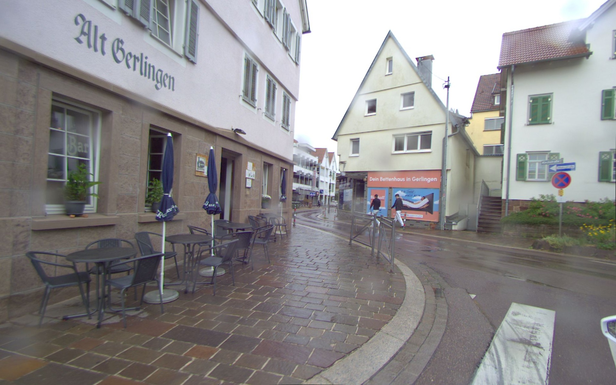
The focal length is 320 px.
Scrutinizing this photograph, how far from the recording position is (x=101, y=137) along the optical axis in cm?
457

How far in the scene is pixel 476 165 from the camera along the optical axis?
1067 inches

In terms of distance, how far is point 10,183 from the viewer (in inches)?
136

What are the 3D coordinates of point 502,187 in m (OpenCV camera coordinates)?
(9.78, -0.35, 16.10)

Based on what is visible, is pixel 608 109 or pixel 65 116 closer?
pixel 65 116

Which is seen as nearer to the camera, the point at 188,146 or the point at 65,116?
the point at 65,116

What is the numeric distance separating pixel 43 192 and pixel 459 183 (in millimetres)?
21864

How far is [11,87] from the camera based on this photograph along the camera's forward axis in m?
3.45

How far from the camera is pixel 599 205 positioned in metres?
12.9

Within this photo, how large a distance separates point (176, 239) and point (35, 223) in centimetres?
262

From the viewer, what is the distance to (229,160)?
8.64 m

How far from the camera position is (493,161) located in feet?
87.1

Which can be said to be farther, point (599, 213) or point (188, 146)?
point (599, 213)

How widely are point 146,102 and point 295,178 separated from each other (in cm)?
6760

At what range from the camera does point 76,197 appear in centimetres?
429

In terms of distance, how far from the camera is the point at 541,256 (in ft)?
36.5

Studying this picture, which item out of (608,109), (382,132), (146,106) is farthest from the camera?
(382,132)

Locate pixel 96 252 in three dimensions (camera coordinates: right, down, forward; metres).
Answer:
(-2.89, 0.74, 4.26)

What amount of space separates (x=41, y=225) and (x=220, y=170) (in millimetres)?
5392

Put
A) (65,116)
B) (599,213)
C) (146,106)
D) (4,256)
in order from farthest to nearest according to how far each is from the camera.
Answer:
(599,213), (146,106), (65,116), (4,256)

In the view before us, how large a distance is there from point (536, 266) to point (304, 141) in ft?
208

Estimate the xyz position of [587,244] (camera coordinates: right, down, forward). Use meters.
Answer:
(8.81, 1.52, 10.06)

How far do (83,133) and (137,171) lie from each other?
0.88 metres
